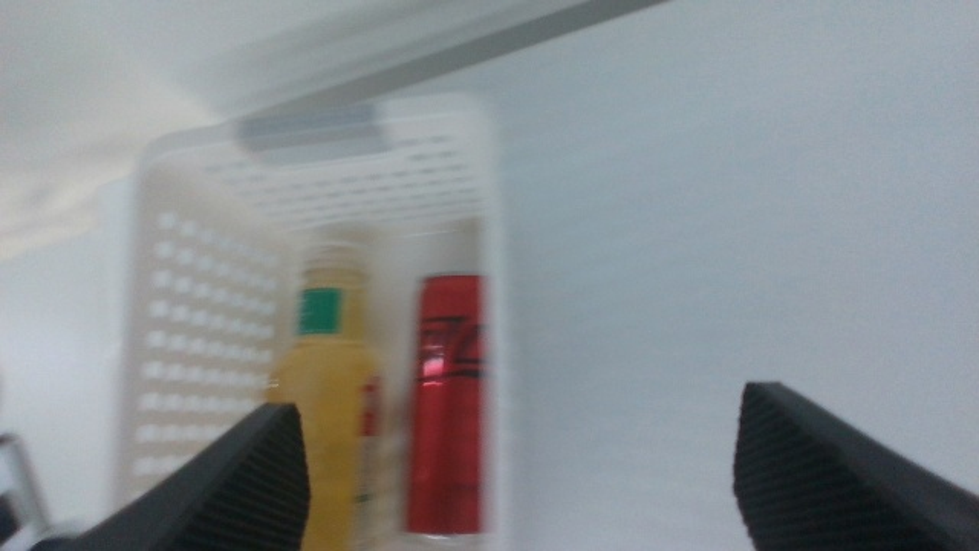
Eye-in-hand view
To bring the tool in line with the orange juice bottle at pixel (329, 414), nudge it left.
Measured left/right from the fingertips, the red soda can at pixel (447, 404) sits 2.6 centimetres left.
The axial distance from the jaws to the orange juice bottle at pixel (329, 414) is 21.5 centimetres.
